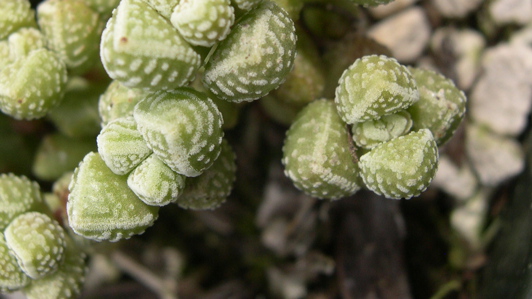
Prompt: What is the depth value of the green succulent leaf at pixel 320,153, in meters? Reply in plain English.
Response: The green succulent leaf at pixel 320,153 sits about 0.064 meters away.

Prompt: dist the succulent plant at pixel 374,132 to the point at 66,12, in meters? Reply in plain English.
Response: Straight line: 0.029 meters.

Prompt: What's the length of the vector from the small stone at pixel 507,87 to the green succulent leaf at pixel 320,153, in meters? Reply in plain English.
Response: Somewhere around 0.035 meters.

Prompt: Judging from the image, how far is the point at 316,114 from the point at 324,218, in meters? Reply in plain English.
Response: About 0.027 meters.

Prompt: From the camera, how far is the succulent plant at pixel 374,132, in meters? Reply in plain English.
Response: It's about 0.064 meters away.

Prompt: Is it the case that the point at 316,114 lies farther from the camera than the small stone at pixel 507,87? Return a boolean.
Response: false

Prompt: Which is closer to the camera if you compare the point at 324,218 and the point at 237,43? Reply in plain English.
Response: The point at 237,43 is closer.

